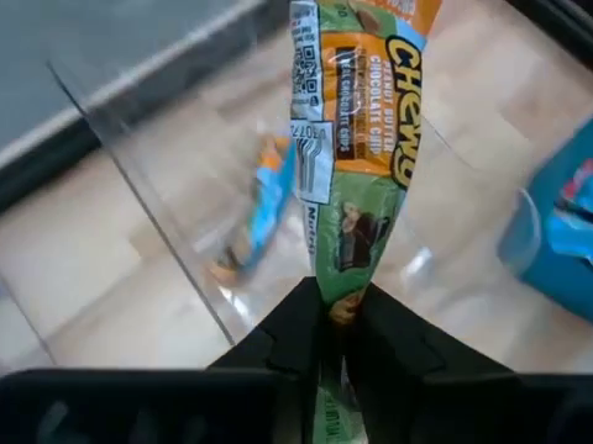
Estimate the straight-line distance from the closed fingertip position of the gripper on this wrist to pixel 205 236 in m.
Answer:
0.206

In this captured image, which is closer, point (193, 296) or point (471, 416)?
point (471, 416)

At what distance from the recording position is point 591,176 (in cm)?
30.7

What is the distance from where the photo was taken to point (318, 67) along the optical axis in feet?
0.277

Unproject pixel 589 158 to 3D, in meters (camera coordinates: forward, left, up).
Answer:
(0.304, -0.226, 0.049)

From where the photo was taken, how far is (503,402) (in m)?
0.037

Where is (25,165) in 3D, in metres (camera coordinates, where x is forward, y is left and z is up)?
(0.293, 0.199, 0.041)

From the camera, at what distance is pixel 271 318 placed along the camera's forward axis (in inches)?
3.07

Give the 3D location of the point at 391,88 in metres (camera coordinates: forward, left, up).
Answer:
(0.083, -0.020, 0.028)

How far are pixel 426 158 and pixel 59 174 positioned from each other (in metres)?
0.291

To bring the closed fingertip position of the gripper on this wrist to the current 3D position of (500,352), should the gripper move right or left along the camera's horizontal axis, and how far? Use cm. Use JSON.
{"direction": "right", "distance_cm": 13.8}

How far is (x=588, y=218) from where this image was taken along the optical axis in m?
0.298

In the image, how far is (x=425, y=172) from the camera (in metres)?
0.327

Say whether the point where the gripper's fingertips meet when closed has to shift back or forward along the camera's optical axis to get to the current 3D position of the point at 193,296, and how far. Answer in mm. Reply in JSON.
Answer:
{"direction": "forward", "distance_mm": 176}

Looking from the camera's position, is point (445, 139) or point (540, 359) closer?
point (540, 359)

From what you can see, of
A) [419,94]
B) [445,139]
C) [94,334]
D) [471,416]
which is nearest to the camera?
[471,416]

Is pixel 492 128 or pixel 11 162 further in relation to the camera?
pixel 492 128

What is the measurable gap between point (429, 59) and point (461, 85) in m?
0.037

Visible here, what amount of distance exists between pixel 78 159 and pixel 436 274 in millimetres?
289

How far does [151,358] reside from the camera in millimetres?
271

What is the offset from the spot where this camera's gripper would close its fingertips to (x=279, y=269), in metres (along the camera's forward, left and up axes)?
(0.186, 0.023, -0.015)

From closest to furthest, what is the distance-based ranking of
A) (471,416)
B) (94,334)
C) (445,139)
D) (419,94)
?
(471,416) → (419,94) → (94,334) → (445,139)

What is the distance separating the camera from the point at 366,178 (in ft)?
0.272

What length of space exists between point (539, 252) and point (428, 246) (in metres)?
0.075

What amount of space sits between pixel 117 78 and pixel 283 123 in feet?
0.456

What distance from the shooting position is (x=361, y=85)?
0.083m

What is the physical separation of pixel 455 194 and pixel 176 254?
224 millimetres
